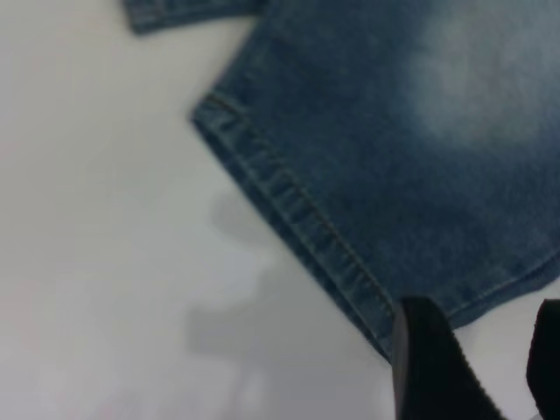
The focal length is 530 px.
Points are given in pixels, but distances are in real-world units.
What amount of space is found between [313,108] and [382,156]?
44mm

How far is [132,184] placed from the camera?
0.964ft

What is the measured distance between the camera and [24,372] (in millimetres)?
295

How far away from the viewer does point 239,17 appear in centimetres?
29.3

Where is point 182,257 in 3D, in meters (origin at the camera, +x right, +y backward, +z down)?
(-0.057, -0.295, 0.023)

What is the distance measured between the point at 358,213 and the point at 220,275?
0.272 feet

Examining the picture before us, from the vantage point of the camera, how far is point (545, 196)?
0.906 feet

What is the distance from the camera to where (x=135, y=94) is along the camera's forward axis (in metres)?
0.29

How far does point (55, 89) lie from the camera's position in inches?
11.52

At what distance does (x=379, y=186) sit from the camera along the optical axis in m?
0.28

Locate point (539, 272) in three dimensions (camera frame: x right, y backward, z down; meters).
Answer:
(0.130, -0.278, 0.029)

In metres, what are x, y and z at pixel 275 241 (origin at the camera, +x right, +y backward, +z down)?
(-0.006, -0.295, 0.013)

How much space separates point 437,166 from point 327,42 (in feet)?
0.28

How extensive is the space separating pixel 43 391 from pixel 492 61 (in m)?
0.29

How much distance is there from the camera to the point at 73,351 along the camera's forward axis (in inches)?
11.61

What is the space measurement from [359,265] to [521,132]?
10.7cm

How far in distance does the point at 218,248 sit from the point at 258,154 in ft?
0.18

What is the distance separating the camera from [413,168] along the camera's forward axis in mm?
280
